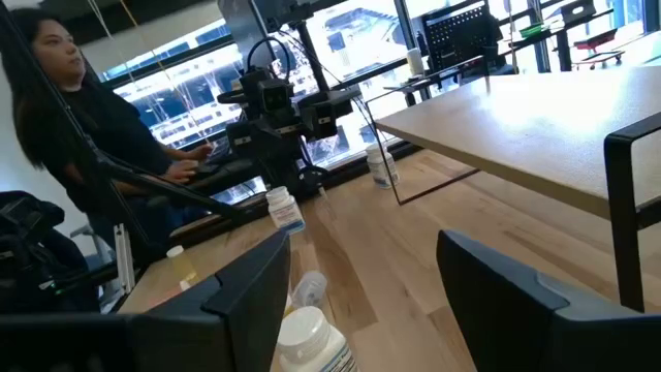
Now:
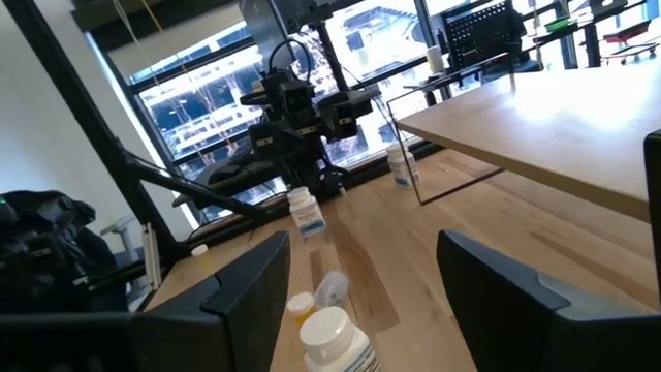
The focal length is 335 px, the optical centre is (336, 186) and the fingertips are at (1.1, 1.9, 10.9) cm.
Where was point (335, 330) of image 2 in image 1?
[311, 330]
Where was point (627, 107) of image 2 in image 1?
[598, 110]
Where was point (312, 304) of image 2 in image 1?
[289, 304]
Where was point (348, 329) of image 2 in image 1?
[324, 328]
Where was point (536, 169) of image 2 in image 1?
[509, 169]
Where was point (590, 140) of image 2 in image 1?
[560, 140]
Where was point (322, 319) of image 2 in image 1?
[299, 319]
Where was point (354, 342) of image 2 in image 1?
[330, 342]
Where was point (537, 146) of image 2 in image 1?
[511, 147]
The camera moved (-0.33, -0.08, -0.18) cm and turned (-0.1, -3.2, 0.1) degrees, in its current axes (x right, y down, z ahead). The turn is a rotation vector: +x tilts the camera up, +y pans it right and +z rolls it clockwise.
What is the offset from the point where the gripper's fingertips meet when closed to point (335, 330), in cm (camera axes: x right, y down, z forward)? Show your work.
Match in image 1: (311, 330)
Lens distortion: small
Corrected for the turn = (311, 330) rotated by (0.1, 3.2, -0.1) degrees = (330, 329)
Shift in x = 330 − 335 = -5 px, too small to triangulate
Estimated depth ≈ 24.2 cm
Right of the camera = (x − centre x) × depth / focal length = (335 − 336) × 24.2 / 335 = -0.1 cm
Down from the camera = (y − centre y) × depth / focal length = (330 − 186) × 24.2 / 335 = 10.4 cm
Offset = (right, down, depth) − fingertips = (-0.1, 10.4, 24.2) − (1.1, 1.9, 10.9) = (-1.2, 8.5, 13.3) cm
Would the fingertips close on that exact spot? no
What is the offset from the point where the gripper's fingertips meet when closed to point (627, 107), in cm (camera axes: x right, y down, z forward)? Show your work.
Match in image 1: (598, 110)
Lens distortion: small
Corrected for the turn = (598, 110) rotated by (0.1, 3.2, -0.1) degrees = (630, 105)
Shift in x = 630 − 627 = 3 px, too small to triangulate
Estimated depth ≈ 25.0 cm
Right of the camera ≈ 22.0 cm
Down from the camera ≈ -5.9 cm
Offset = (right, down, depth) − fingertips = (22.0, -5.9, 25.0) − (1.1, 1.9, 10.9) = (20.9, -7.8, 14.1) cm
Would the fingertips close on that exact spot? no
